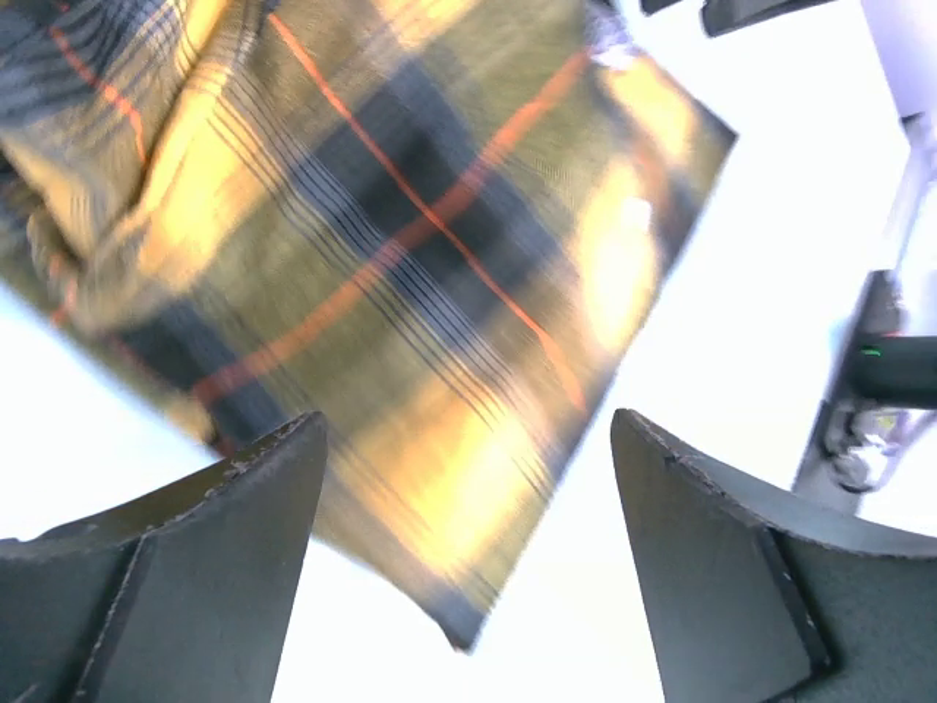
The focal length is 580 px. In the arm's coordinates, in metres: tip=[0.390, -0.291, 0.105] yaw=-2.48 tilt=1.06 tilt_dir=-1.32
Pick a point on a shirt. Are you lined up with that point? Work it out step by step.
Shirt: pixel (441, 482)
Where the gripper would land, going straight down: (393, 406)
Offset right in the image ≈ 0.017 m
Offset up in the image ≈ -0.025 m
Image right, in the arm's axes = (cos(yaw), sin(yaw)) = (cos(-2.48), sin(-2.48)) = (-0.789, -0.614)
Image up, in the arm's axes = (-sin(yaw), cos(yaw)) = (0.614, -0.789)
Move = offset right × image right + offset up × image up = 0.017 × (-0.789, -0.614) + (-0.025) × (0.614, -0.789) = (-0.029, 0.009) m
Goal = tip + move = (0.390, -0.291) + (-0.029, 0.009) = (0.361, -0.282) m
Length of the move = √((-0.029)² + 0.009²) = 0.030 m
Lined up (within 0.02 m)? 0.030 ≥ 0.02, so no
